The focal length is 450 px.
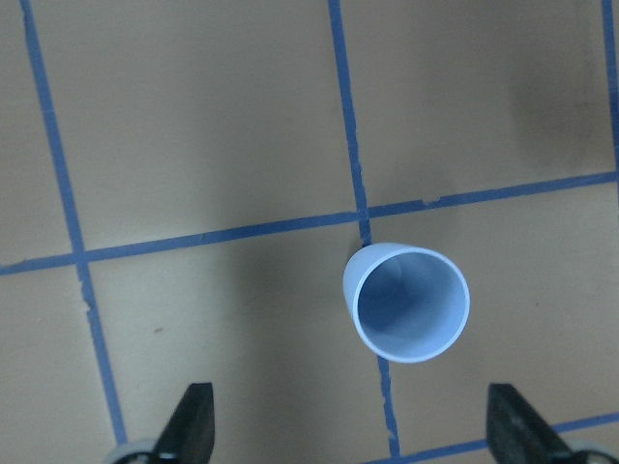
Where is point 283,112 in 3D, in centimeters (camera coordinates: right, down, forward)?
(-2.3, -10.1, 37.4)

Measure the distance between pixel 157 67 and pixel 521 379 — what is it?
1.397ft

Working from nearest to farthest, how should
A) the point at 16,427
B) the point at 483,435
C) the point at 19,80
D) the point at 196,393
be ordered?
the point at 196,393, the point at 19,80, the point at 16,427, the point at 483,435

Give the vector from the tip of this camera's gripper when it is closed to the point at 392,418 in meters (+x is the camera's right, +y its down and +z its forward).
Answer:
(0.061, 0.113, 0.253)

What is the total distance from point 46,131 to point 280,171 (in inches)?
7.40

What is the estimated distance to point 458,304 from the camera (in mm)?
311

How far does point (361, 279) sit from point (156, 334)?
197 mm

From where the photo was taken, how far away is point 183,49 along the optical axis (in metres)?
0.360

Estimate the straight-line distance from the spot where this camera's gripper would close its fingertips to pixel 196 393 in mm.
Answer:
54

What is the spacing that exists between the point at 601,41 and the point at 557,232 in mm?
173

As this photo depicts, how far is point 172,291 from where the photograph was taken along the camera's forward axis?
38.1 cm

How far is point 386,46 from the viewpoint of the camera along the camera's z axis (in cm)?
37.6

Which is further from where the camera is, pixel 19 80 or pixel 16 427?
pixel 16 427

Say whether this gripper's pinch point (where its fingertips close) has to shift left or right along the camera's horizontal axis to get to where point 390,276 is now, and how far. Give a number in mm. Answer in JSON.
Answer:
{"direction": "right", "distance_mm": 57}

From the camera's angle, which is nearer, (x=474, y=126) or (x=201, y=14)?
(x=201, y=14)

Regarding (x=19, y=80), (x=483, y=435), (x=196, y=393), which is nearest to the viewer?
(x=196, y=393)

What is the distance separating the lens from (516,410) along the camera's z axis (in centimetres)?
12.6

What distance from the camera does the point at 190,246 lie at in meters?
0.378

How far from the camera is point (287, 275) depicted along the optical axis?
0.389 metres

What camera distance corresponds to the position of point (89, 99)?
1.173 ft

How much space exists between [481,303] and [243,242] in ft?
0.729

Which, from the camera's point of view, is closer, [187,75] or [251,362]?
[187,75]

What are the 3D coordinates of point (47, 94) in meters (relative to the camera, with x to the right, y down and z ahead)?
(-0.209, -0.111, 0.354)

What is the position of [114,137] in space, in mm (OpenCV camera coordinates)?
(-160, -78, 363)

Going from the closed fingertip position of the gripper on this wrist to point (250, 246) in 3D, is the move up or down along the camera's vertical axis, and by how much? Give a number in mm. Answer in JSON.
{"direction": "up", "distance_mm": 47}

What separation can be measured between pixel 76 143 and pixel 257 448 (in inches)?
11.96

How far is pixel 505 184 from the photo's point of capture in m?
0.400
